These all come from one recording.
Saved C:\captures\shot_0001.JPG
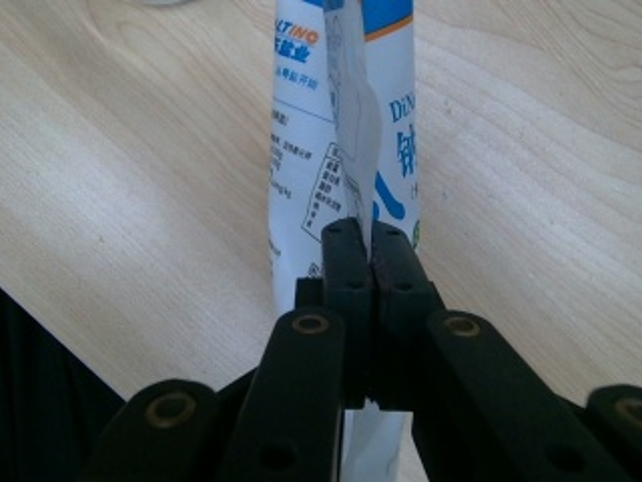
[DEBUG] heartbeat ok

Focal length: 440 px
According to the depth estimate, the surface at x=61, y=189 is 22 cm from the camera.
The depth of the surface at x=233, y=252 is 22 cm.
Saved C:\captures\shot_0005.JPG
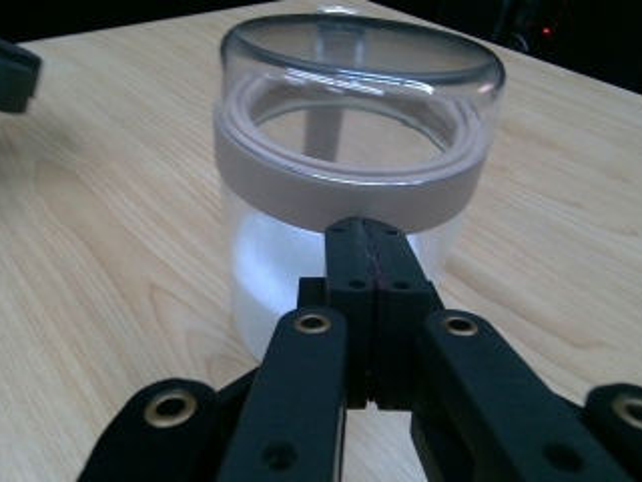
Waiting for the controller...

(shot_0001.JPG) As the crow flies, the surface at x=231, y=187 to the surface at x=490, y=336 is 17 cm.
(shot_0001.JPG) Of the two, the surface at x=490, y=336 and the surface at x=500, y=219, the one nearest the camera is the surface at x=490, y=336.
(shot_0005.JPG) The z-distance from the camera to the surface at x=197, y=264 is 20 cm.
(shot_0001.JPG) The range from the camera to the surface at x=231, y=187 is 22 cm.
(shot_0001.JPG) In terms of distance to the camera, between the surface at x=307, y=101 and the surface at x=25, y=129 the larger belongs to the surface at x=25, y=129.
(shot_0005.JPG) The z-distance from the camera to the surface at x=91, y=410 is 15 cm.
